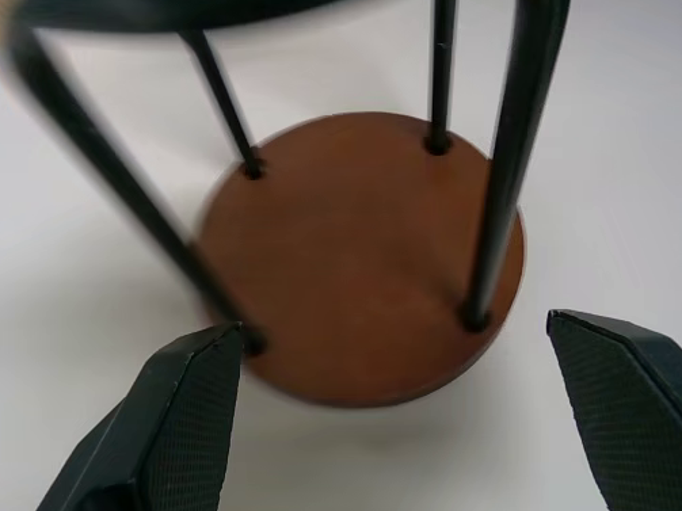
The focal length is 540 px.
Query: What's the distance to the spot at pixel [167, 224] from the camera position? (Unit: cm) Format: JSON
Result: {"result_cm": 9.6}
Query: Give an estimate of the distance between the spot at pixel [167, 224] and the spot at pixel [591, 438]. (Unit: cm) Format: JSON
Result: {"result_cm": 8.1}
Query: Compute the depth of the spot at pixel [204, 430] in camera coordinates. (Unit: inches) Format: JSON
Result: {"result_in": 3.1}
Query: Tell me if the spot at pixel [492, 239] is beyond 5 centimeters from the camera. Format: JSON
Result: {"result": true}
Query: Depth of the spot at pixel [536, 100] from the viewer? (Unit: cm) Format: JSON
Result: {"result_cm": 7.9}
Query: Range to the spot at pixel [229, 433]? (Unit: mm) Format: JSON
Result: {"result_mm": 92}
